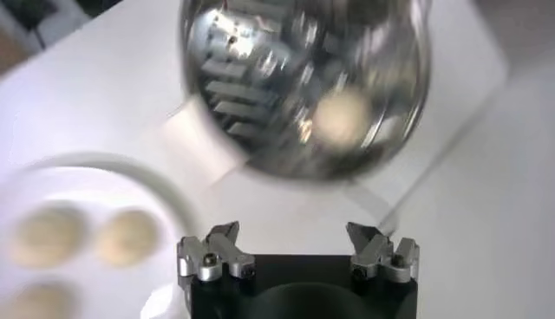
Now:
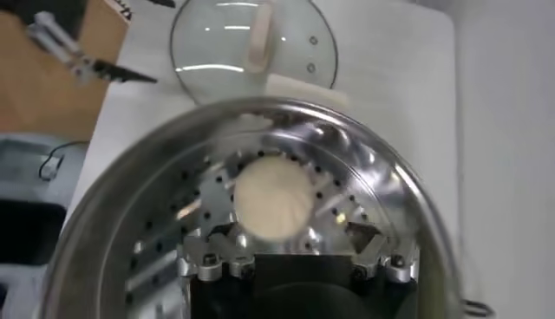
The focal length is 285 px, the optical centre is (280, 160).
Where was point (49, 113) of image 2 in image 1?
out of view
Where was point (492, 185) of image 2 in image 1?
[501, 83]
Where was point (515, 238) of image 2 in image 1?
[504, 116]
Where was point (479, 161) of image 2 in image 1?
[497, 68]
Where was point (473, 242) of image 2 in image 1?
[466, 127]
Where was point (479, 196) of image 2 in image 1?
[486, 93]
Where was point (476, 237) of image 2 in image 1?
[470, 122]
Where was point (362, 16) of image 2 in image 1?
out of view
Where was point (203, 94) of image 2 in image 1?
out of view
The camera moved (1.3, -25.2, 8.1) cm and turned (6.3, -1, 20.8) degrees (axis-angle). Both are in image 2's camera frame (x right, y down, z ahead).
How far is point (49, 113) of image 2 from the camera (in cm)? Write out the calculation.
In image 1: out of view, so can't triangulate
Depth ≈ 98.5 cm
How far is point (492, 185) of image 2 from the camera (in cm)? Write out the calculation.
In image 1: (501, 83)
Lens distortion: small
Corrected for the turn = (501, 83) rotated by (-6.3, 1, -20.8) degrees = (465, 43)
Disparity in y = 43 − 185 = -142 px
Pixels from centre = 43 − 160 = -117 px
Depth = (focal length × move down − pixels from centre × move ahead) / disparity = (285 × (-25.2) − (-117) × 8.1) / (-142) = (-7182 − (-947.7)) / (-142) = -6234.3 / (-142) = 43.9 cm
